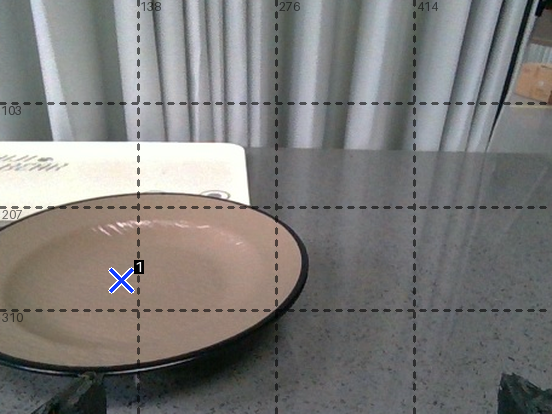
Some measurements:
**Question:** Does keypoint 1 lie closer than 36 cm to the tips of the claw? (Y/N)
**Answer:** Y

